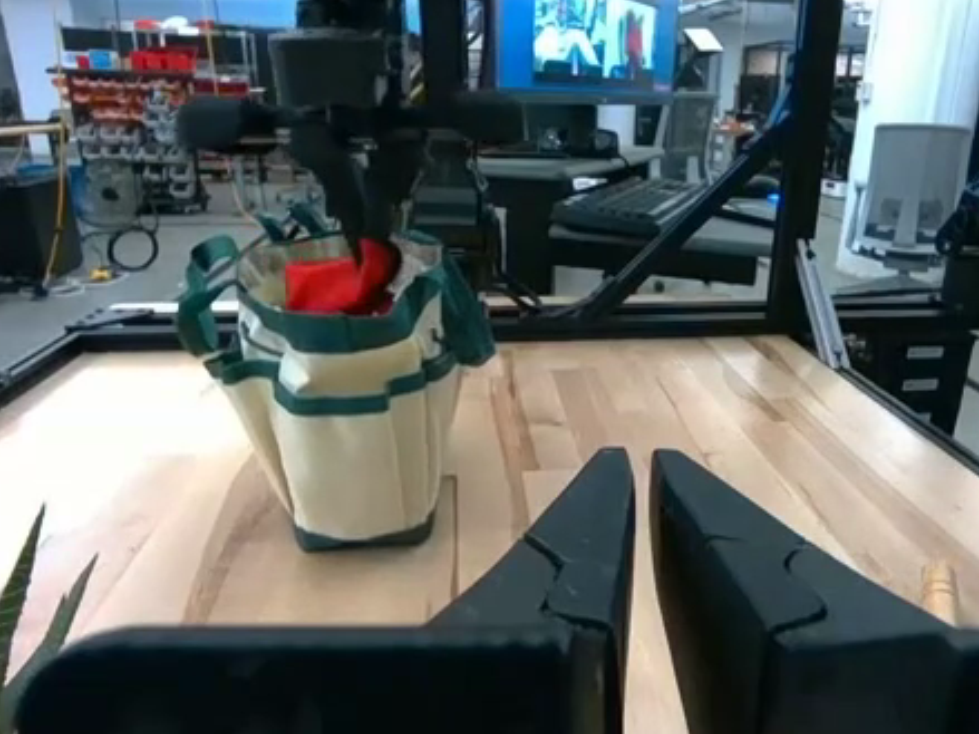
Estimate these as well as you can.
How far is the bag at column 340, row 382 in front of your fingers, counting only the gripper's forward direction? Tell me briefly.
182 mm ahead.
do i go right to grab the bag? Answer yes or no.
no
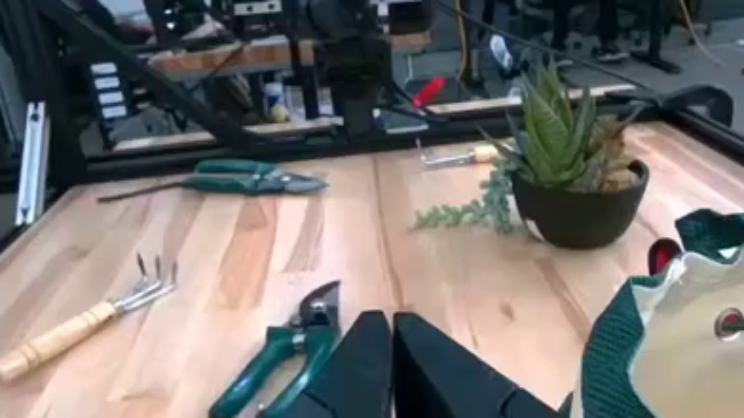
How far is the wooden-handled hand fork at column 55, row 341 in front of your fingers, counting only the gripper's forward direction? Tell me briefly.
280 mm ahead.
do i go right to grab the wooden-handled hand fork at column 55, row 341? Answer yes or no.
no
